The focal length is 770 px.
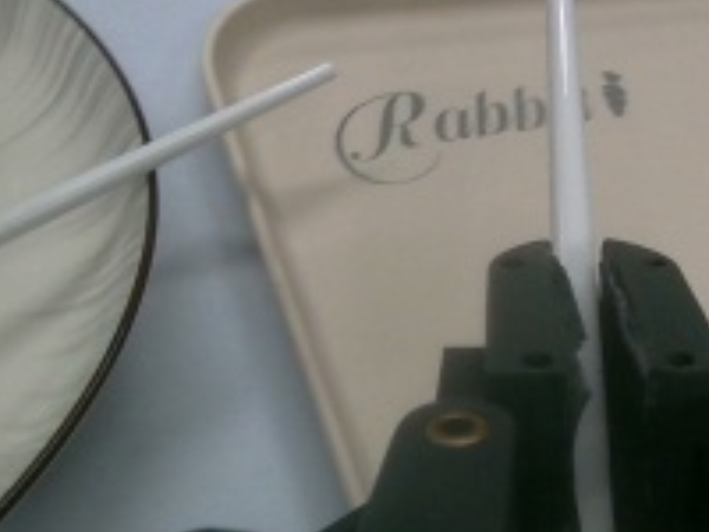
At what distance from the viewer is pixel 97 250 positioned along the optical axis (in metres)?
0.166

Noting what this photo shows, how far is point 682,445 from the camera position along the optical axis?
0.067 m

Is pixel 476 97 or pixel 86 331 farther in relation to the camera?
pixel 476 97

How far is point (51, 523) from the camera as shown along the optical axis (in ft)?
0.518

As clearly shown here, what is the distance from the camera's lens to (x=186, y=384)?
176mm

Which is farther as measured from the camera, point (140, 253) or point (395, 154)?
point (395, 154)

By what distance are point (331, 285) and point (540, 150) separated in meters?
0.079

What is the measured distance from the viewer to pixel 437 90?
0.230 metres

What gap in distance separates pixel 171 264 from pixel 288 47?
3.08 inches

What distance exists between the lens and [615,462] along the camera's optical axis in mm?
79

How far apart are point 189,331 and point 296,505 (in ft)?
0.151

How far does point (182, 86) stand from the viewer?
22.0 cm

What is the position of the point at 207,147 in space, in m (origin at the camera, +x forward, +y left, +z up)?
(0.208, 0.036, 0.031)

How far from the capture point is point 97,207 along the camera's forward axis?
0.172 m

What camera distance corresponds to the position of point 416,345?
7.28 inches

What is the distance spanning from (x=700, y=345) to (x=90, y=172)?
0.134m

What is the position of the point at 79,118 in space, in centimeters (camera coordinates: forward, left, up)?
(18.2, 5.9, 3.2)

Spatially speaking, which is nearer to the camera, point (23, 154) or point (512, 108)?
point (23, 154)

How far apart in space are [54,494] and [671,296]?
128 millimetres

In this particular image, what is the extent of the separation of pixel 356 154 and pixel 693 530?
158 millimetres

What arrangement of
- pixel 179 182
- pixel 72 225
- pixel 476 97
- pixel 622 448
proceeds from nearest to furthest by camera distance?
1. pixel 622 448
2. pixel 72 225
3. pixel 179 182
4. pixel 476 97

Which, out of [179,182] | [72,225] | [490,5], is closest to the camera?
[72,225]

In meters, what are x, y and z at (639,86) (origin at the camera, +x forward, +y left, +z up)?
(0.244, -0.095, 0.060)
